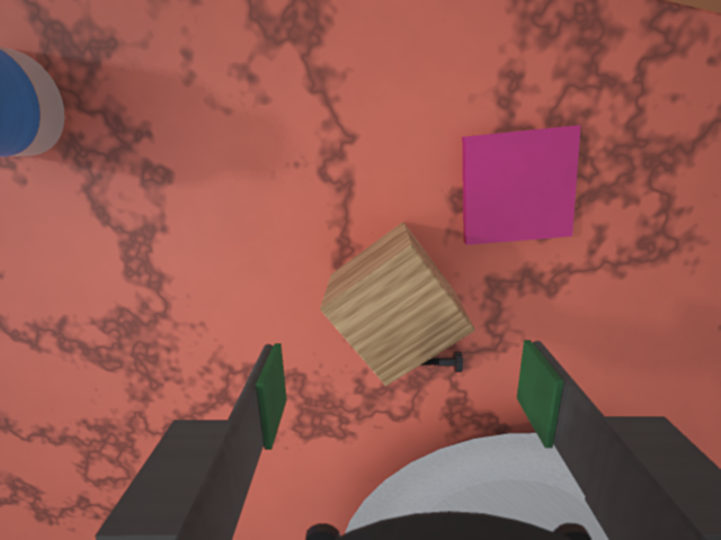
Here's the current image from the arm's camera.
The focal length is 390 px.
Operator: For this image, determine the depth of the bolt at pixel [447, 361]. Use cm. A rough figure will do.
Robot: The depth is 22 centimeters.
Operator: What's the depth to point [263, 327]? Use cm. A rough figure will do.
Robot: About 23 centimeters.
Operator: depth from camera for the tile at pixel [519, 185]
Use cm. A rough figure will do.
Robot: Roughly 19 centimeters from the viewpoint.
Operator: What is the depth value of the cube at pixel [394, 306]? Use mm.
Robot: 170 millimeters, roughly.
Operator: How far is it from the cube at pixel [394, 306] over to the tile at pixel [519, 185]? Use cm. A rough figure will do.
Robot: ~9 centimeters
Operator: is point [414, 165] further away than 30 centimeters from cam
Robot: No
